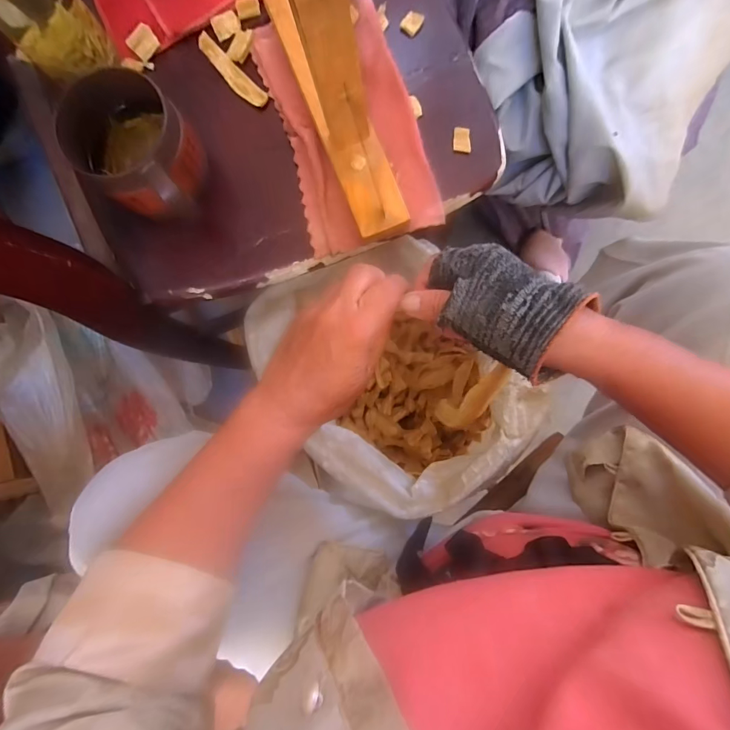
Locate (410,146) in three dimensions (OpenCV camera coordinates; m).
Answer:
(0.042, -0.202, 0.378)

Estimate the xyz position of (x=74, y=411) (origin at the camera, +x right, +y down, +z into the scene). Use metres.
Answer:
(-0.446, 0.072, 0.627)

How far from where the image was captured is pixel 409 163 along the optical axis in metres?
0.379

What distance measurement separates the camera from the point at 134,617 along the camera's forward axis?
0.234 meters

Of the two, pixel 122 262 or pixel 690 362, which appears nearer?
pixel 690 362

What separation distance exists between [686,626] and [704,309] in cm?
27.8

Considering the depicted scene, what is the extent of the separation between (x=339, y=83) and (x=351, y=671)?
1.175 feet

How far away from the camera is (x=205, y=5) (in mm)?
406

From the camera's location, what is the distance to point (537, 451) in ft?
1.628

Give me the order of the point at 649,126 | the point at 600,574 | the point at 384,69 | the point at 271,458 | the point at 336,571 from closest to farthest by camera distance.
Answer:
the point at 600,574, the point at 271,458, the point at 336,571, the point at 384,69, the point at 649,126

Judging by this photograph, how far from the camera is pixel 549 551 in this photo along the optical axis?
29.0 cm

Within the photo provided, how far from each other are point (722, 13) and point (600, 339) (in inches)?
21.12

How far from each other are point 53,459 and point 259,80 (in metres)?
0.598

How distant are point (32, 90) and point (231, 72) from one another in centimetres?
22.6

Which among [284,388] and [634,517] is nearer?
[284,388]

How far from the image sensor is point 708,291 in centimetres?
34.8

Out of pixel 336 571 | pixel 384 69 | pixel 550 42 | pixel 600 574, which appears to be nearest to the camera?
pixel 600 574

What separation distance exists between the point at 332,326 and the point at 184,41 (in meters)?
0.371

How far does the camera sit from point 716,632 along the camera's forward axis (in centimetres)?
17.0

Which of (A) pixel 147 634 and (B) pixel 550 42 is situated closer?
(A) pixel 147 634

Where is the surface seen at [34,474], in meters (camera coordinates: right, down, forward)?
(-0.513, 0.169, 0.635)

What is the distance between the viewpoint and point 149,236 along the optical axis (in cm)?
38.4

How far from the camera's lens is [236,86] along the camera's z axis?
0.399 metres
